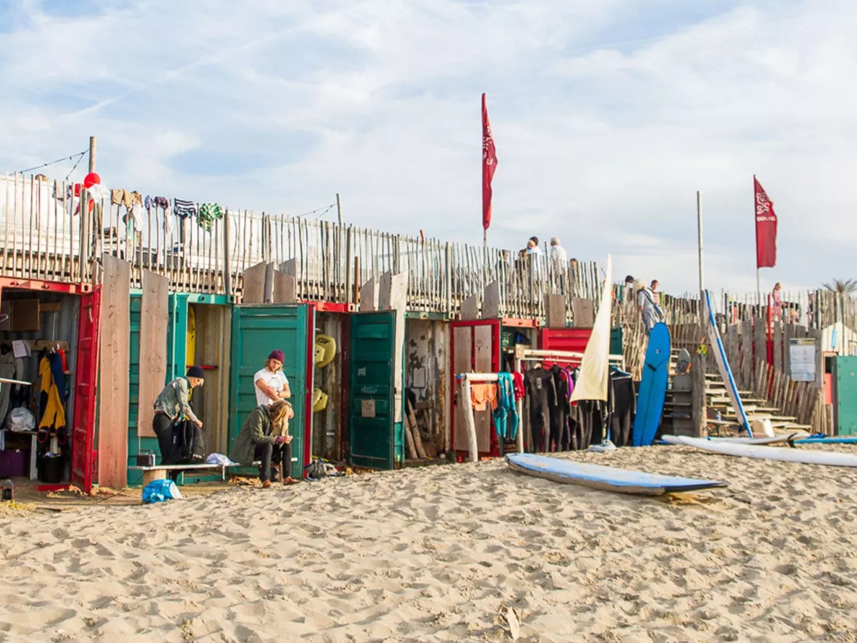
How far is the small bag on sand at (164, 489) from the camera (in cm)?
957.0
